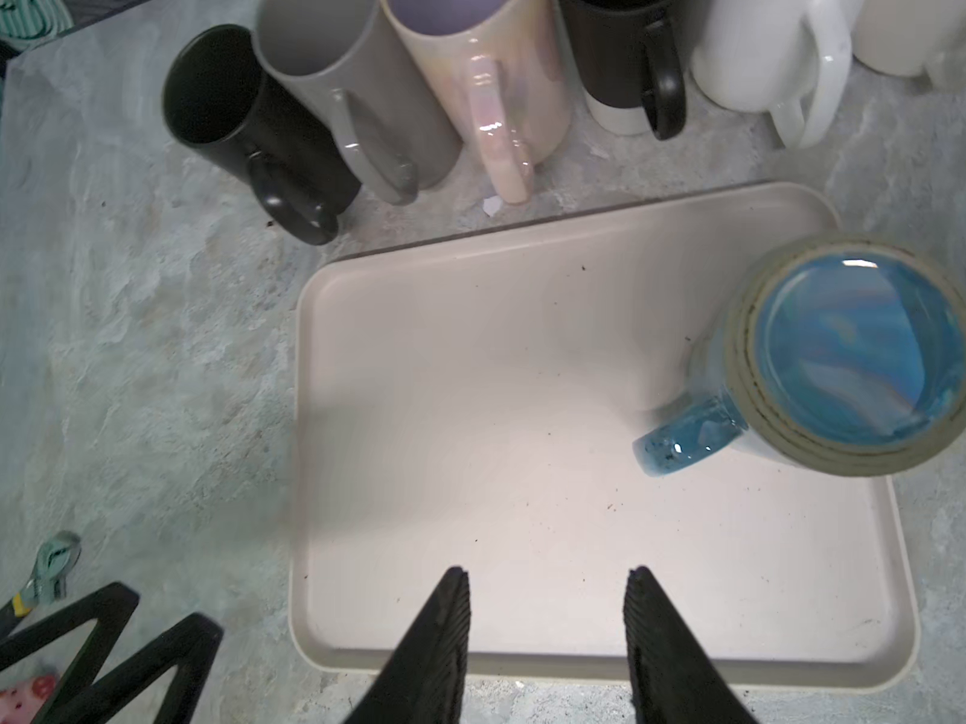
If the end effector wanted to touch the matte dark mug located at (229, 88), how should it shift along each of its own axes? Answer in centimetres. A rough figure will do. 23 centimetres left, then 12 centimetres up, then 28 centimetres forward
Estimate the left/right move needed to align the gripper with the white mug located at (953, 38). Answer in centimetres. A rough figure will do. 23 centimetres right
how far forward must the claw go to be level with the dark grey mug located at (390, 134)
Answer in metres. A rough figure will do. approximately 0.23 metres
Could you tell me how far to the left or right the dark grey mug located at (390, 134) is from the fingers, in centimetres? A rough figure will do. 10 centimetres left
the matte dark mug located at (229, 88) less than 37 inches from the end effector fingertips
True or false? true
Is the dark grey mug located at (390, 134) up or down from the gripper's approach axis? up
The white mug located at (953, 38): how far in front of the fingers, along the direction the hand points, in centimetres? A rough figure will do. approximately 22 centimetres
